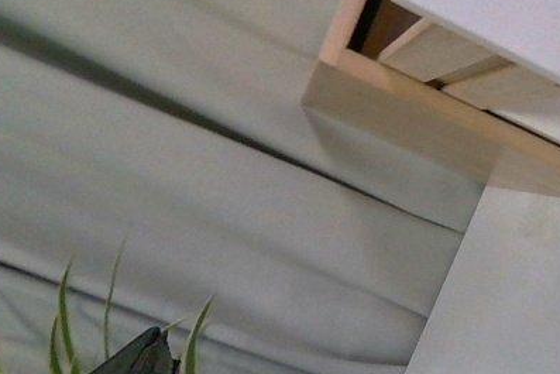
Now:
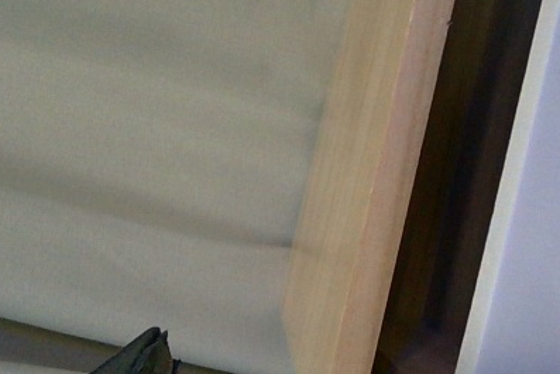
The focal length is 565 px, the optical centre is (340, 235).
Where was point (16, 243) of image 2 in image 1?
[124, 13]
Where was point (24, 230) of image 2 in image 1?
[131, 5]
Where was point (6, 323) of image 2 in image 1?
[107, 72]
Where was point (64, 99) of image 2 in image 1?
out of view
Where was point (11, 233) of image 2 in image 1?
[122, 5]
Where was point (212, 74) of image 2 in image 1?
out of view
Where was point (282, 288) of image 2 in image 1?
[308, 89]
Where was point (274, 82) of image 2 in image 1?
out of view
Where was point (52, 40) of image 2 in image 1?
out of view
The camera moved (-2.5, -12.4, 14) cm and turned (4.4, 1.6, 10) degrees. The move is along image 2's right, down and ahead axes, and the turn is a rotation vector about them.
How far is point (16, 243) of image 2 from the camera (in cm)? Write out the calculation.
In image 1: (124, 13)
Lens distortion: small
Corrected for the turn = (124, 13) rotated by (-4.4, -1.6, -10) degrees = (80, 100)
Disparity in y = 100 - 243 = -143 px
Pixels from centre = 100 - 235 = -135 px
Depth = (focal length * move down - pixels from centre * move ahead) / disparity = (565 * (-12.4) - (-135) * 14) / (-143) = (-7006 - (-1890)) / (-143) = -5116 / (-143) = 35.8 cm
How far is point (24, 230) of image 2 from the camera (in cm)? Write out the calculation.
In image 1: (131, 5)
Lens distortion: small
Corrected for the turn = (131, 5) rotated by (-4.4, -1.6, -10) degrees = (86, 92)
Disparity in y = 92 - 230 = -138 px
Pixels from centre = 92 - 235 = -143 px
Depth = (focal length * move down - pixels from centre * move ahead) / disparity = (565 * (-12.4) - (-143) * 14) / (-138) = (-7006 - (-2002)) / (-138) = -5004 / (-138) = 36.3 cm
